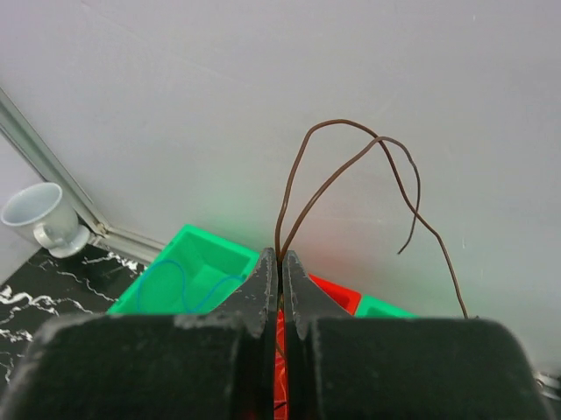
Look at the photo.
estimated depth of pixel (348, 237) (millimeters): 364
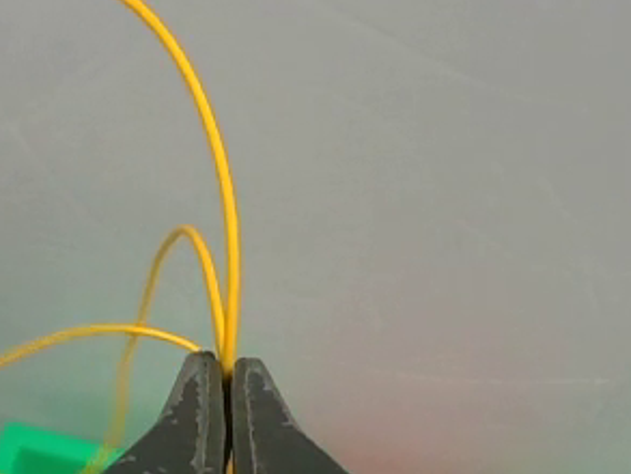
estimated depth of pixel (192, 1) (millimeters): 232
